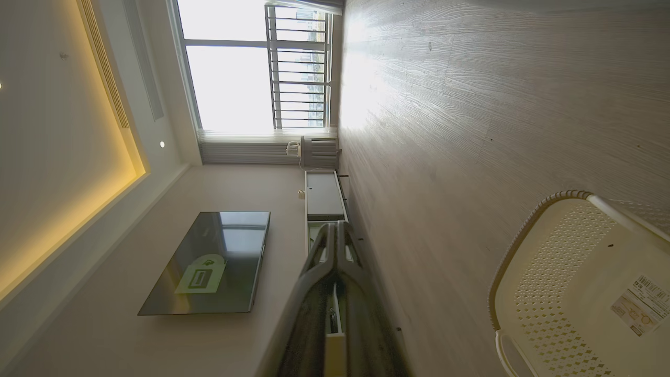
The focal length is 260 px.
The surface at x=324, y=147 has a depth from the camera of 3.20 m.
The 3D distance between the surface at x=267, y=67 and the surface at x=89, y=63 comes to 1.92 m.
From the viewpoint of this photo, the surface at x=151, y=12 is 2.98 m away.
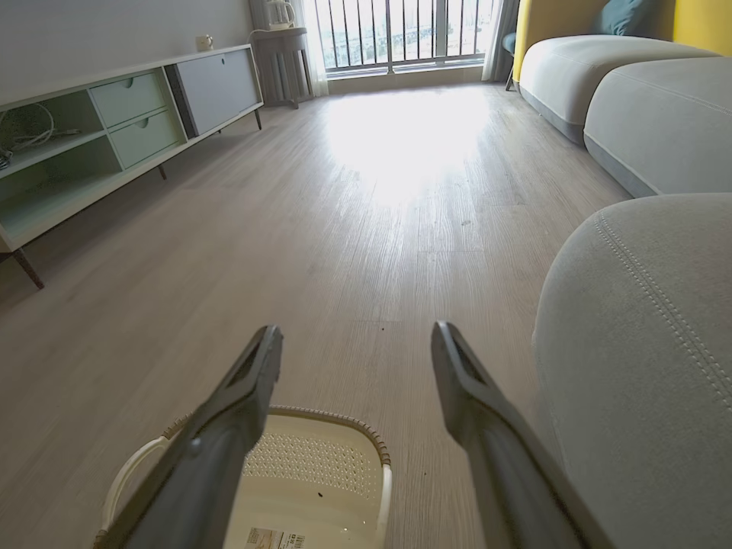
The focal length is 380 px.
The surface at x=442, y=87 has a depth from the camera of 2.99 m.
The 3D distance between the surface at x=43, y=55 and the surface at x=442, y=87 comes to 2.56 m.
From the viewpoint of this photo, the surface at x=182, y=85 is 1.62 m away.
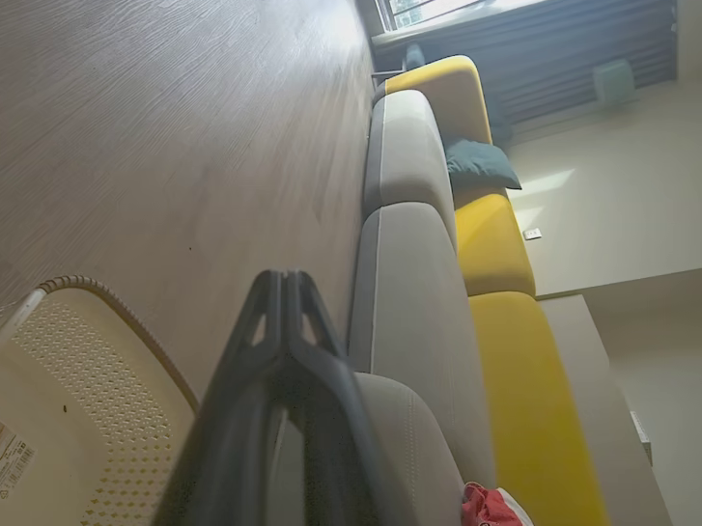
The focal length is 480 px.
The surface at x=634, y=307 has a depth from the camera of 2.43 m.
The 3D distance between the surface at x=356, y=7 and the surface at x=268, y=88 comes to 2.14 m.
From the viewpoint of this photo, the surface at x=356, y=7 is 3.05 m away.
